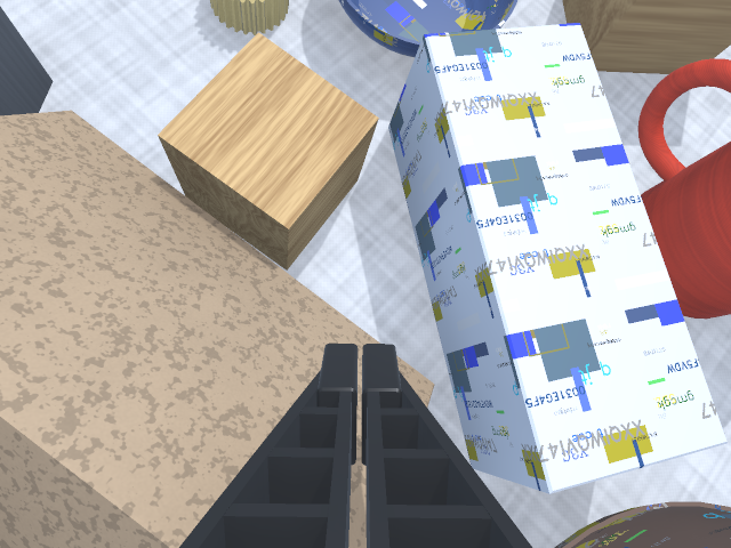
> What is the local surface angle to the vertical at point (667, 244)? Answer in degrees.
about 0 deg
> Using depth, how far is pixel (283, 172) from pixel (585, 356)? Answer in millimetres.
about 112 millimeters
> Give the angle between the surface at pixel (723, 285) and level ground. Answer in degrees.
about 90 deg
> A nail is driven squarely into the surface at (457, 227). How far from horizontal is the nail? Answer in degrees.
about 0 deg
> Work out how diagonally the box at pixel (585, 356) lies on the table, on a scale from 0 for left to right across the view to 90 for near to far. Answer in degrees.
about 78 deg
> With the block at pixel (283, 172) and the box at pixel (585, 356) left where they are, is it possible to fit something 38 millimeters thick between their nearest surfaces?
nope
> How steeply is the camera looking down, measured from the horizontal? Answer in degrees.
about 73 deg
